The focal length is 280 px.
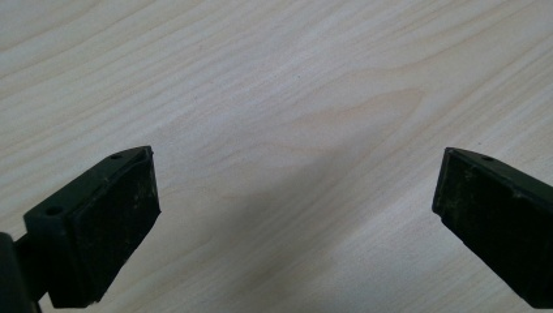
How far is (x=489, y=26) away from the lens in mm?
152

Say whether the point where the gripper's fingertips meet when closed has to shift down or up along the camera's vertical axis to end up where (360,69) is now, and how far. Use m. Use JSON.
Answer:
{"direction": "up", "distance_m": 0.047}

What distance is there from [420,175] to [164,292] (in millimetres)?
135

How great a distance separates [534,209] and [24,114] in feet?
0.66

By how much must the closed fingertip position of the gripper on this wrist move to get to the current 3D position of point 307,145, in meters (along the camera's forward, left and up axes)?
(0.029, -0.005, 0.008)

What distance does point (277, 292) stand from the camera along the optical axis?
0.13 metres

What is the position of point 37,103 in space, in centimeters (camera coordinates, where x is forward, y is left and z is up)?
(14.0, 12.0, 2.7)

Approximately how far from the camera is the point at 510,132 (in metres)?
0.14

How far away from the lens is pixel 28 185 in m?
0.14

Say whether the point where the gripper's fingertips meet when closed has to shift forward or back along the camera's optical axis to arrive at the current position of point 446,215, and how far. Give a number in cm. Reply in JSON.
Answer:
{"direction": "back", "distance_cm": 2.4}

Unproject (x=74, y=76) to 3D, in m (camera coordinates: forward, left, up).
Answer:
(0.143, 0.102, 0.041)

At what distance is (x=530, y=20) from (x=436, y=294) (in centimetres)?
15.3

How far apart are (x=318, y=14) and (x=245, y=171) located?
3.60 inches

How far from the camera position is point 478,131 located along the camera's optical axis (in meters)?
0.14

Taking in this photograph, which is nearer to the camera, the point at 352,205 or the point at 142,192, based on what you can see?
the point at 142,192

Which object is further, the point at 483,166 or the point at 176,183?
the point at 176,183

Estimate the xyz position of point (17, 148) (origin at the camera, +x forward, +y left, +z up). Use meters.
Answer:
(0.137, 0.127, 0.004)

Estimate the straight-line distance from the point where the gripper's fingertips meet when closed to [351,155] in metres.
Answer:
0.04

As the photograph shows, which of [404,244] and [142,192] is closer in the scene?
[142,192]

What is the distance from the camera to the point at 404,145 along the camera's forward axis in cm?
14.2

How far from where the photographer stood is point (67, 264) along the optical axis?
58 mm

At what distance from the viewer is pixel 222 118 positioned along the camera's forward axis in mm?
142

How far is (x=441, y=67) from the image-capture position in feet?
0.48

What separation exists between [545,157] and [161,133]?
0.20 meters

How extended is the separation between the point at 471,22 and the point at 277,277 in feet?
0.55
